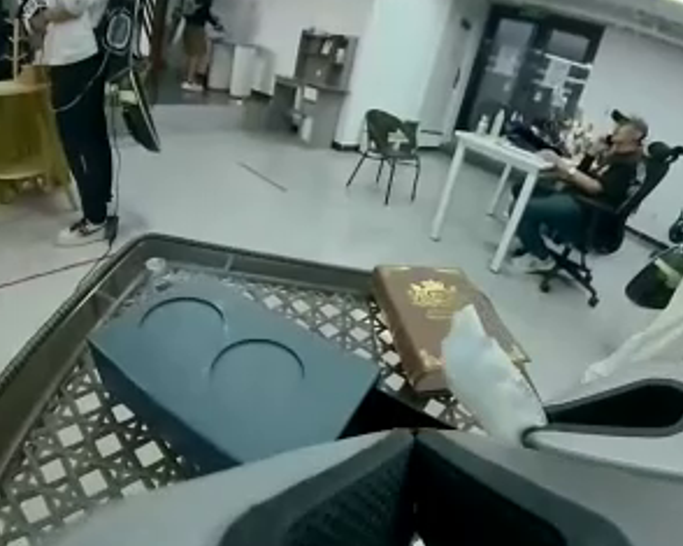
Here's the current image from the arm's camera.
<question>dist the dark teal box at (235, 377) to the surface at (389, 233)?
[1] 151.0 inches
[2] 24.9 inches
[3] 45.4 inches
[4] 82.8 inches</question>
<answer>[4]</answer>
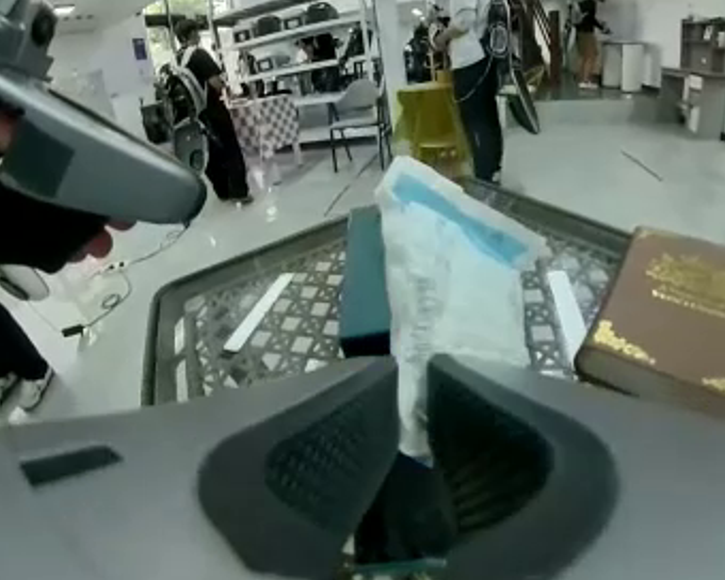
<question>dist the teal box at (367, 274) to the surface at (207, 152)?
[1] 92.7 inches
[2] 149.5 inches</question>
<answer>[1]</answer>
